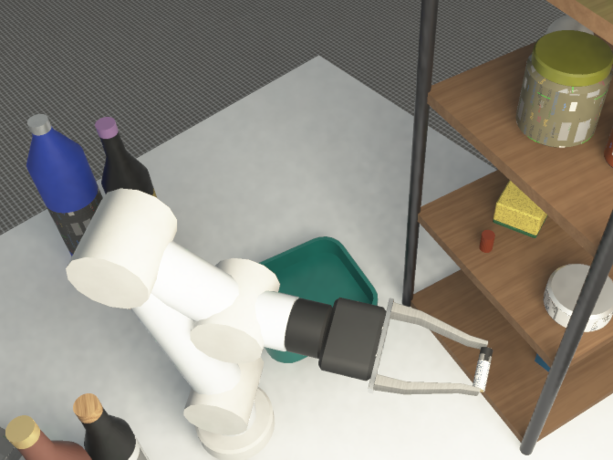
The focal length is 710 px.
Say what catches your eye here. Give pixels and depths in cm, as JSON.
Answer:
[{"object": "bottle", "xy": [62, 180], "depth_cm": 110.5}, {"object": "cap", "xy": [487, 241], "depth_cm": 93.3}, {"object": "can", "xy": [567, 293], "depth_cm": 85.8}]

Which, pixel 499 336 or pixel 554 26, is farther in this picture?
pixel 499 336

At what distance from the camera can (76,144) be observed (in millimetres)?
1127

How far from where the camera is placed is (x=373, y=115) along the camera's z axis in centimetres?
150.0

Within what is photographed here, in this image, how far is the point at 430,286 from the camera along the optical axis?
1.185m

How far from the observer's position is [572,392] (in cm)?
104.3

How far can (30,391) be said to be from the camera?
3.694ft

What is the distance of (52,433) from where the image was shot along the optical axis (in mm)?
1076

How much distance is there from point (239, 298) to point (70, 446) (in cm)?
26.1

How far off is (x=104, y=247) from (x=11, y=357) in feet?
1.858

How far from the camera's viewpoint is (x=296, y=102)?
1.543 meters

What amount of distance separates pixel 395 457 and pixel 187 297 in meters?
0.427

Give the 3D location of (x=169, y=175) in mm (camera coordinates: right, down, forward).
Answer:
(-272, -108, 1420)

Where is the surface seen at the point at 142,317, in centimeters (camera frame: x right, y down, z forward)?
(-18.4, 9.8, 80.5)

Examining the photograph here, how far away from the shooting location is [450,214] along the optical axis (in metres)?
1.000

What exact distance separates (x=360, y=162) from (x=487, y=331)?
453mm
